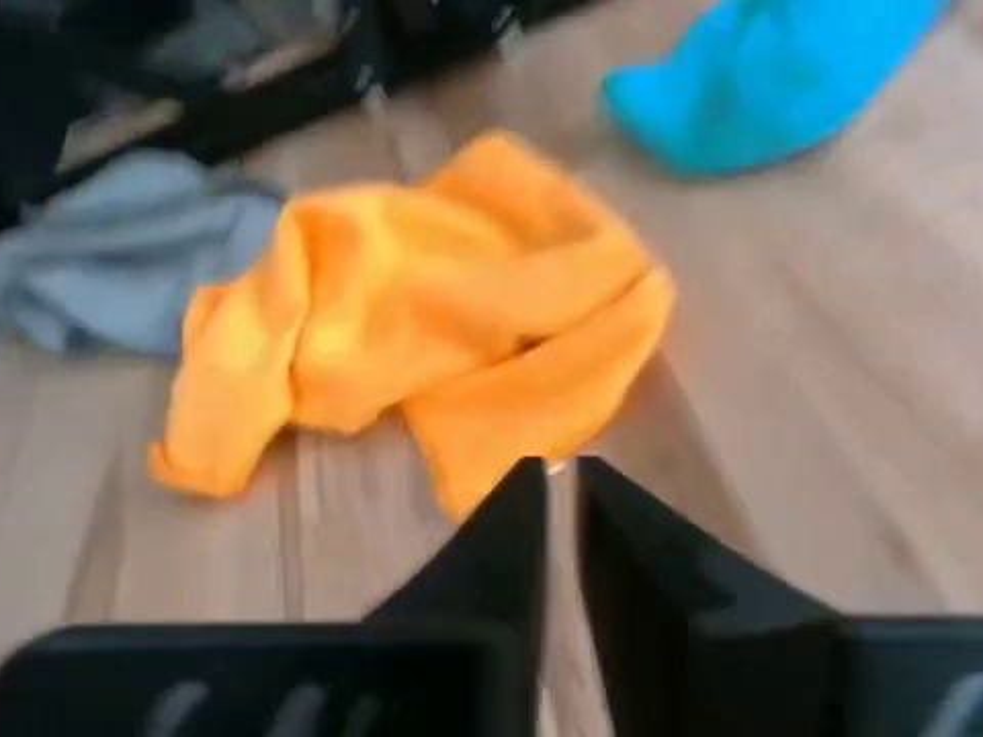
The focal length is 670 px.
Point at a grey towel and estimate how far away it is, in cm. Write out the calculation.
Location: (123, 244)
Edges: (89, 351), (169, 152)
Size in pixels = sqrt((169 - 89)**2 + (351 - 152)**2) = 214 px
Real size ~ 14.7 cm
Depth = focal length * real size / size in pixels = 670 * 14.7 / 214 = 46.0 cm
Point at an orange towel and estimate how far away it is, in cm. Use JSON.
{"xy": [431, 308], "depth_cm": 31.3}
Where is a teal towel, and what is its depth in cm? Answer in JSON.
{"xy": [760, 74], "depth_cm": 35.2}
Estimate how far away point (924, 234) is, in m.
0.289
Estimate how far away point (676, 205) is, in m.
0.344
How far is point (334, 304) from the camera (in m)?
0.334
